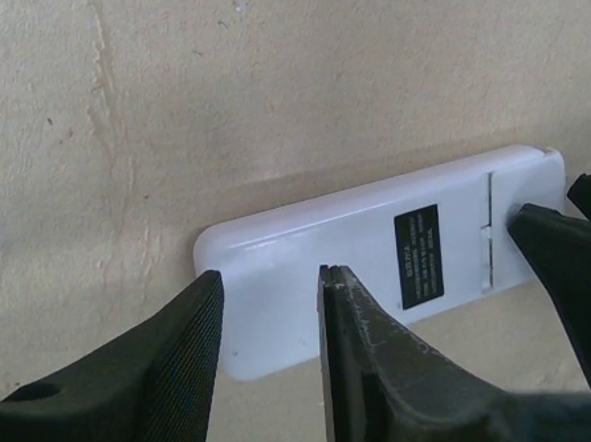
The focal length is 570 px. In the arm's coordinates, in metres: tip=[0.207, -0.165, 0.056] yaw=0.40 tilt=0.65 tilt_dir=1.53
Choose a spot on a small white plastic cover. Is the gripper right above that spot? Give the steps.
Small white plastic cover: pixel (269, 248)
Where the gripper would land: (252, 236)
Gap right in the image: about 0.005 m
Gap up in the image: about -0.004 m
Image right, in the arm's axes = (cos(yaw), sin(yaw)) = (cos(0.40), sin(0.40)) = (0.921, 0.389)
Image up, in the arm's axes = (-sin(yaw), cos(yaw)) = (-0.389, 0.921)
Move = gap right * image right + gap up * image up = 0.005 * (0.921, 0.389) + (-0.004) * (-0.389, 0.921) = (0.006, -0.002) m
Goal = tip + move = (0.207, -0.165) + (0.006, -0.002) = (0.213, -0.167) m
Distance to move = sqrt(0.006^2 + (-0.002)^2) = 0.006 m
Lined up (within 0.02 m)? 0.006 < 0.02, so yes
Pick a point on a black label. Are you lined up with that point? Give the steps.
Black label: pixel (418, 222)
Where the gripper would land: (252, 236)
Gap right in the image: about 0.057 m
Gap up in the image: about -0.001 m
Image right, in the arm's axes = (cos(yaw), sin(yaw)) = (cos(0.40), sin(0.40)) = (0.921, 0.389)
Image up, in the arm's axes = (-sin(yaw), cos(yaw)) = (-0.389, 0.921)
Move = gap right * image right + gap up * image up = 0.057 * (0.921, 0.389) + (-0.001) * (-0.389, 0.921) = (0.053, 0.021) m
Goal = tip + move = (0.207, -0.165) + (0.053, 0.021) = (0.260, -0.144) m
Distance to move = sqrt(0.053^2 + 0.021^2) = 0.057 m
Lined up (within 0.02 m)? 0.057 >= 0.02, so no
